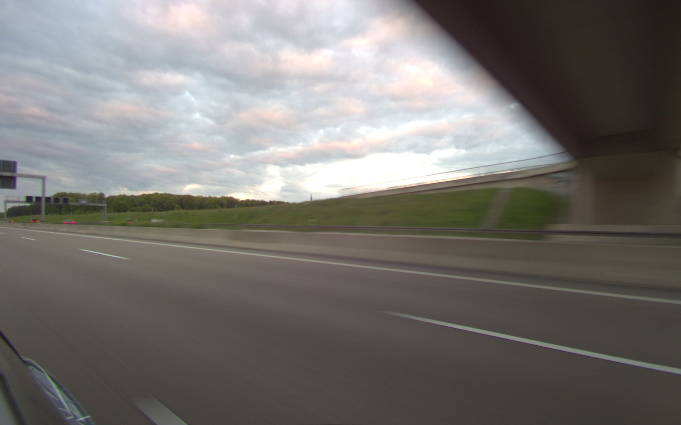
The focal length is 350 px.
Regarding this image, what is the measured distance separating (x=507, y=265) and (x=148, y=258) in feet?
39.9

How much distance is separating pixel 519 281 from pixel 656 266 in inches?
97.8

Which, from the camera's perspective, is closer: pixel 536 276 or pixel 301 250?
pixel 536 276

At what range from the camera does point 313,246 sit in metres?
13.5

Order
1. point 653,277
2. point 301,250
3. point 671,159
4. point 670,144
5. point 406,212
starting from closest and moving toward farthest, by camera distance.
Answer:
point 653,277
point 301,250
point 670,144
point 671,159
point 406,212

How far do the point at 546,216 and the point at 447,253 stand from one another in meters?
23.5

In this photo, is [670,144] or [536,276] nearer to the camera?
[536,276]

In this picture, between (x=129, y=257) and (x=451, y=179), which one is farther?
(x=451, y=179)

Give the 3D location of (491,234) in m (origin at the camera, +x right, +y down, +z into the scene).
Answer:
(12.93, 1.84, 29.35)

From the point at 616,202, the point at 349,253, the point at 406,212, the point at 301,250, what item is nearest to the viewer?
the point at 349,253

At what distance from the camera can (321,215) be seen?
153 ft

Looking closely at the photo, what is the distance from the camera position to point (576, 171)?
27207 millimetres

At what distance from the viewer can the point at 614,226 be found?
80.2 feet

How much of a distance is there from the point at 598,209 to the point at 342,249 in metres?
23.2

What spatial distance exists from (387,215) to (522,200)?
44.9 feet

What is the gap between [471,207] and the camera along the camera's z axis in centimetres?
3412

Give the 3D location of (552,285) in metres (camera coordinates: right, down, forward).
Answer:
(4.53, 1.50, 7.37)

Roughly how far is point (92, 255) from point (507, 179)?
34.8 m

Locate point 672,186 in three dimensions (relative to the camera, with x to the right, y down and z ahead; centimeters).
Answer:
(2248, -162, 2361)

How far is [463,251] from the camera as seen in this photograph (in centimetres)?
966

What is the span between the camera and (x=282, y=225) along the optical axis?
48640mm

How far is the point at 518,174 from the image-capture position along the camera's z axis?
114 feet

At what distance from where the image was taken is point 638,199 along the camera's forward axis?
24.3 m
